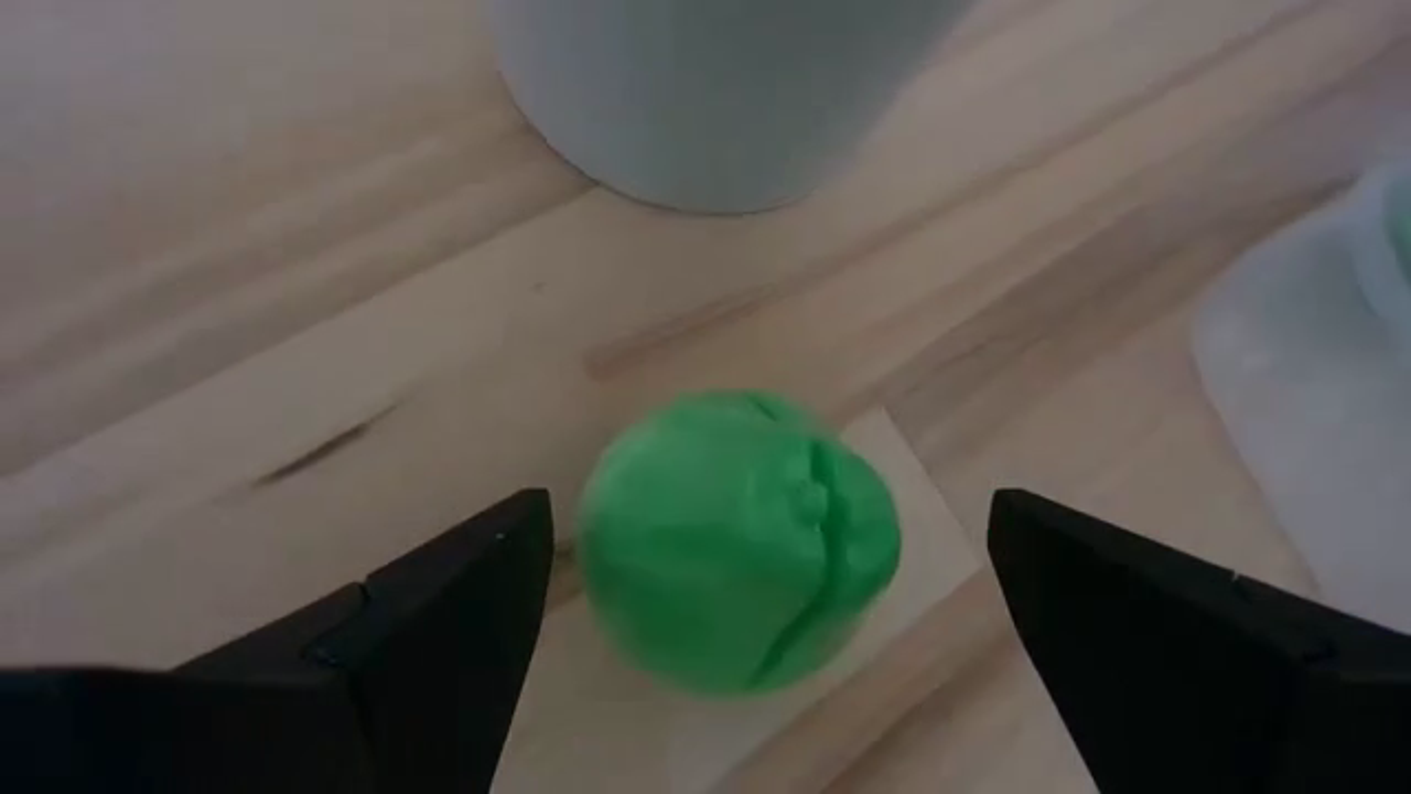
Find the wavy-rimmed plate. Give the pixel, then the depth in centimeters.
No wavy-rimmed plate in view, so I can't say.
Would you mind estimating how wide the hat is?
I can't see the hat here.
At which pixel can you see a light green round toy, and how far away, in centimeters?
739,541, 9.8 centimeters
